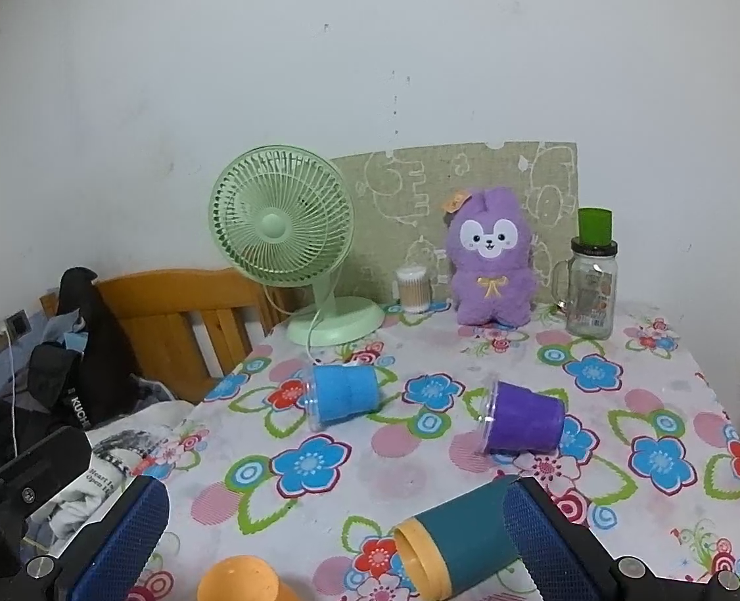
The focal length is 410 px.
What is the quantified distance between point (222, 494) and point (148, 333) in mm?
751

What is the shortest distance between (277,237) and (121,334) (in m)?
0.70

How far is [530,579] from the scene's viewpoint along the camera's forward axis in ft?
0.75

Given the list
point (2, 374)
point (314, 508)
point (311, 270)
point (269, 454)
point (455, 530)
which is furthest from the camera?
point (2, 374)

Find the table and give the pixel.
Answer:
[719,546]

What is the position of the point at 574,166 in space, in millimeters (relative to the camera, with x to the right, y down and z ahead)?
(342, -235, 592)

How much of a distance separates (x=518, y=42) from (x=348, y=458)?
2.192 ft

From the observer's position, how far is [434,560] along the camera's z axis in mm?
214

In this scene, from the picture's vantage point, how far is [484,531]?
23.0cm

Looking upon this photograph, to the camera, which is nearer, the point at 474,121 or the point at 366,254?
the point at 474,121

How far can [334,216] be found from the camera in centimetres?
55.1

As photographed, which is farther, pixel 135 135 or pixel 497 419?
pixel 135 135

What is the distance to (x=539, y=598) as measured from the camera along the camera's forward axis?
8.33 inches

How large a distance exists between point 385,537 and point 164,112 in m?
0.89

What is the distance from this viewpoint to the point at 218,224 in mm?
572

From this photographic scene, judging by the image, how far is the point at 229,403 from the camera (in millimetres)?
522

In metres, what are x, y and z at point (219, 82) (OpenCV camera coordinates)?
(-0.283, -0.449, 0.686)

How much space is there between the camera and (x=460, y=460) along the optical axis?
36.5cm
